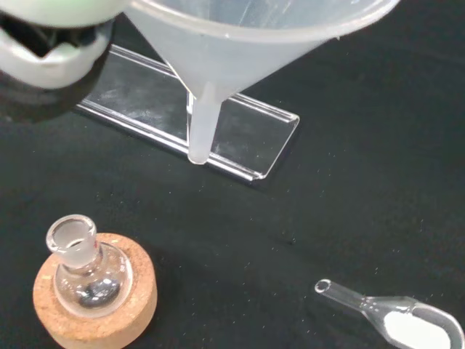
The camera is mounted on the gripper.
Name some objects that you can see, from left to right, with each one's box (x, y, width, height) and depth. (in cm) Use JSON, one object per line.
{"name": "cork ring stand", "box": [33, 233, 125, 116], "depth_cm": 28.2}
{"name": "small glass flask", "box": [46, 214, 87, 104], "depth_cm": 28.1}
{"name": "clear acrylic tray", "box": [78, 45, 221, 136], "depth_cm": 46.9}
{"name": "glass weighing funnel", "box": [315, 279, 150, 70], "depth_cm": 32.6}
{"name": "white powder", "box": [384, 311, 66, 38], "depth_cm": 32.2}

